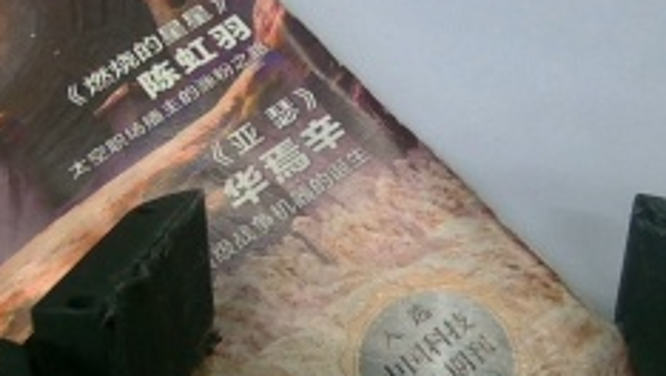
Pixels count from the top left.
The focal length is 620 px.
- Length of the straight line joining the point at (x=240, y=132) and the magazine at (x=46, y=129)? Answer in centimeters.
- About 3.9 centimeters.
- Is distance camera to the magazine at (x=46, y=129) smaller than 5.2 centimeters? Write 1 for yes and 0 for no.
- 0
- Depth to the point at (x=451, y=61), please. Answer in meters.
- About 0.142 meters.
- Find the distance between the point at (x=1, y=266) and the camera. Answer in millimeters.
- About 110 millimeters.
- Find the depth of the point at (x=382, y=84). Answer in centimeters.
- About 13.9 centimeters.
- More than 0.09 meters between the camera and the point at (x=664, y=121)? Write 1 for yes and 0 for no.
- 1
